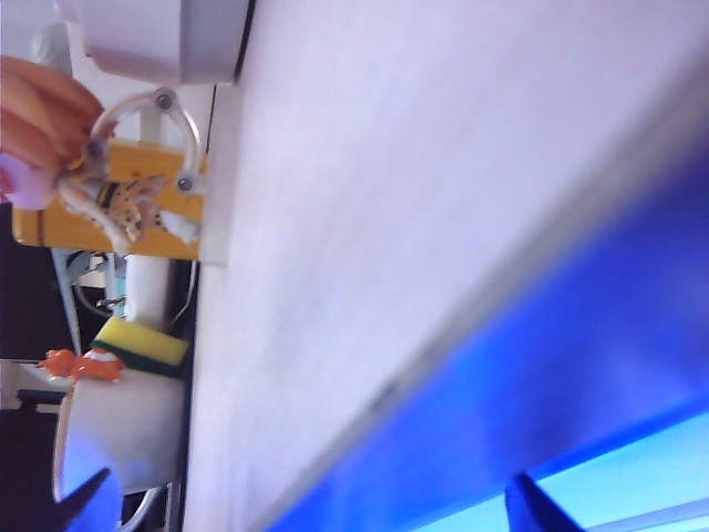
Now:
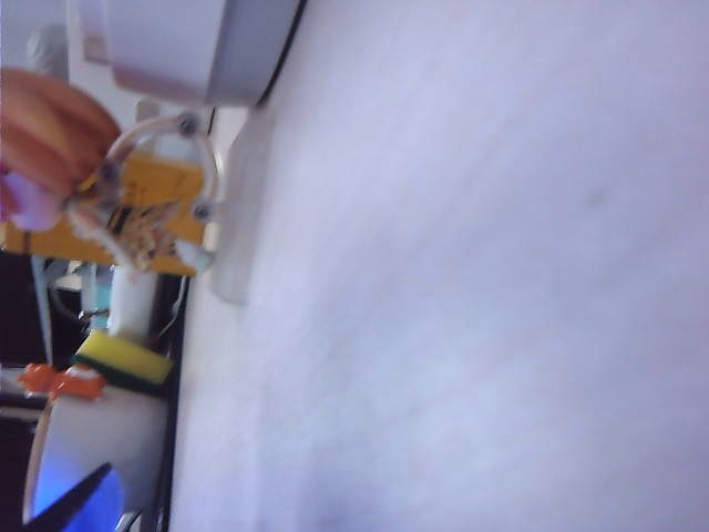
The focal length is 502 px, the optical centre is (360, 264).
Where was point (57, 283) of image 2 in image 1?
[80, 280]
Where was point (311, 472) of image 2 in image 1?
[256, 387]
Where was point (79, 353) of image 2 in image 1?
[97, 338]
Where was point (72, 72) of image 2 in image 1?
[74, 69]
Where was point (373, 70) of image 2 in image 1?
[292, 15]
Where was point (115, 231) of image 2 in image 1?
[104, 205]
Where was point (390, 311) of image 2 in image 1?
[294, 222]
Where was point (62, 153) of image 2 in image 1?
[47, 132]
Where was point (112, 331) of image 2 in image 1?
[129, 317]
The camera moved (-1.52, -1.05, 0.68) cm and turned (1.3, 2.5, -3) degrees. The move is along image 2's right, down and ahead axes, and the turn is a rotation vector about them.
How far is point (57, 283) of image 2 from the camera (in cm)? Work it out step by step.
In image 1: (80, 280)
Lens distortion: small
Without the rotation = (80, 280) rotated by (-1.3, -2.5, 3) degrees = (50, 276)
Shift in x = 50 - 57 = -7 px, too small to triangulate
Depth by eye ≈ 78.1 cm
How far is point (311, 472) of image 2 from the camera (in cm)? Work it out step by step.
In image 1: (256, 387)
Lens distortion: small
Without the rotation = (256, 387) rotated by (-1.3, -2.5, 3) degrees = (226, 394)
Shift in x = 226 - 311 = -85 px
Pixels from centre = 226 - 360 = -134 px
Depth = (focal length × move right - pixels from centre × move ahead) / shift = (502 × (-1.52) - (-134) × 0.68) / (-85) = (-763.04 - (-91.12)) / (-85) = -671.92 / (-85) = 7.9 cm
